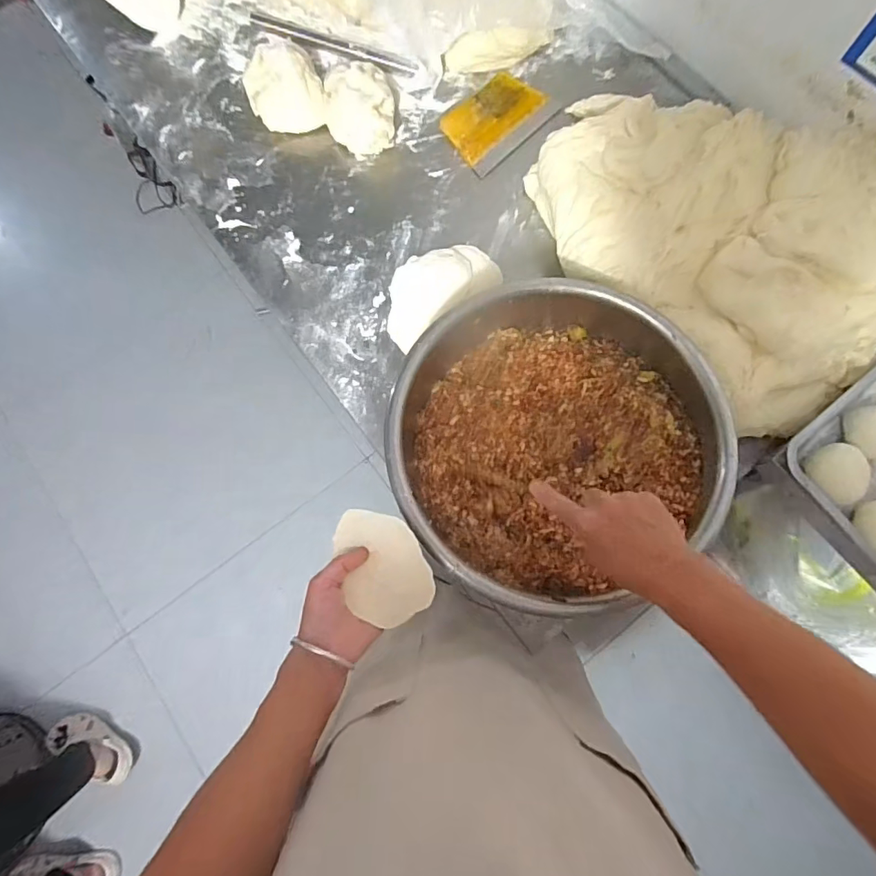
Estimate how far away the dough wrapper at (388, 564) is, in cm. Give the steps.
Opposite edges: (382, 513), (383, 630)
Actual size ≈ 11.9 cm
Apparent size = sqrt((383 - 382)^2 + (630 - 513)^2) = 117 px
Focal length ≈ 500 px
Distance = focal length * actual size / apparent size = 500 * 11.9 / 117 = 50.9 cm
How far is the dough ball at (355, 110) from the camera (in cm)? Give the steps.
Opposite edges: (359, 62), (360, 160)
Actual size ≈ 16.2 cm
Apparent size = sqrt((360 - 359)^2 + (160 - 62)^2) = 98 px
Distance = focal length * actual size / apparent size = 500 * 16.2 / 98 = 82.7 cm
